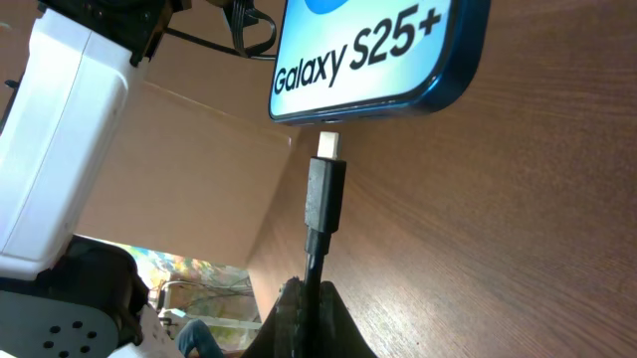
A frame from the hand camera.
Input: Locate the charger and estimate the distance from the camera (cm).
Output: [325, 189], 8.2 cm
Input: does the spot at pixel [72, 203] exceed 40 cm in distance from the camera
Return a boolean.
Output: False
